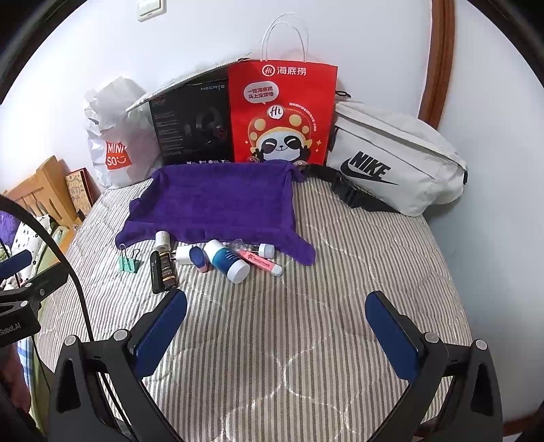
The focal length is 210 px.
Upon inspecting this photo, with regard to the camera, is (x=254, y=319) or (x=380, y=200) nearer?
(x=254, y=319)

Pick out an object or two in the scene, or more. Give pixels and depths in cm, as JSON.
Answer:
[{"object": "little white-capped vial", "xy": [267, 251], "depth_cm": 33.2}]

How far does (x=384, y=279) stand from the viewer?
0.315 meters

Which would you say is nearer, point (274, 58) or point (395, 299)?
point (395, 299)

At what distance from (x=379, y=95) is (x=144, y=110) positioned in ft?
2.157

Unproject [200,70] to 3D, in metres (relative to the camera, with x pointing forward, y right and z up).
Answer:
(0.326, -0.161, 0.340)

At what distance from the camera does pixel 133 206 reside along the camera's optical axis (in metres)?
0.376

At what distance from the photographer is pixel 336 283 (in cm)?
31.3

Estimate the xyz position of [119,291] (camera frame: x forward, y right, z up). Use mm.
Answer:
(287, -280, -108)

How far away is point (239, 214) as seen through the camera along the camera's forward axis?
40.6cm

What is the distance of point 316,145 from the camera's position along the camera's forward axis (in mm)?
469

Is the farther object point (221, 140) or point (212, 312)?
point (221, 140)

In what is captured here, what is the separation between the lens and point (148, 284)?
303mm

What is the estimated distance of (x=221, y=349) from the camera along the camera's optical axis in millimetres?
243

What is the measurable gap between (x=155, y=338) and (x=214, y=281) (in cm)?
25.3

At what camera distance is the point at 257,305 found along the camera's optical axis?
0.290 metres

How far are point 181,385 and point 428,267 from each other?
0.465 metres

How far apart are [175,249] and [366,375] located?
372mm
